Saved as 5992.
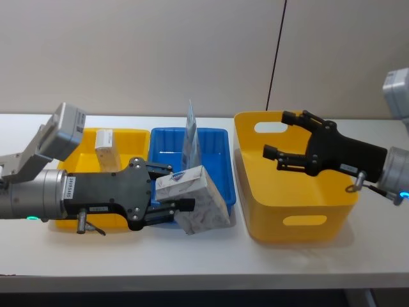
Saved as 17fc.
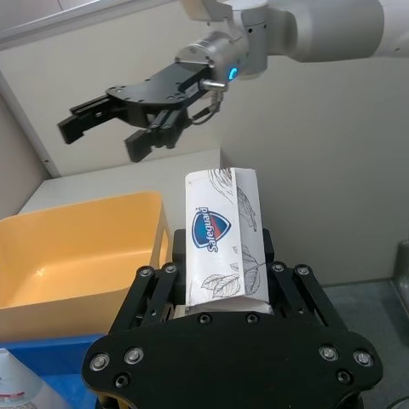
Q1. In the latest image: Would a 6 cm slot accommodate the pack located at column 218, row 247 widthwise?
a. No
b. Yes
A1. b. Yes

